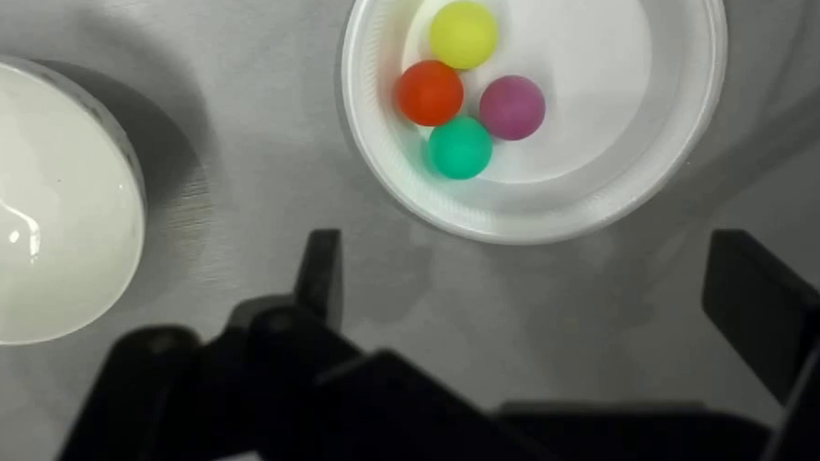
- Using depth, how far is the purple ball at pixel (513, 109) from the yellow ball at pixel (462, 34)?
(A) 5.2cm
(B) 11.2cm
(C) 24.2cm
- A
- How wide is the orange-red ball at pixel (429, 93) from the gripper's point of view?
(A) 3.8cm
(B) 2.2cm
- A
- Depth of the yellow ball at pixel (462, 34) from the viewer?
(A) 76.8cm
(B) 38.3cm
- B
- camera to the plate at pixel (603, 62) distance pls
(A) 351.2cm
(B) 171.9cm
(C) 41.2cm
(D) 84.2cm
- C
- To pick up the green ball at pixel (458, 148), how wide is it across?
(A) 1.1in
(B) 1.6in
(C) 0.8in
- B
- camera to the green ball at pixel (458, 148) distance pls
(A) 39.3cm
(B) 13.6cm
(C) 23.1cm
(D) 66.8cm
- A
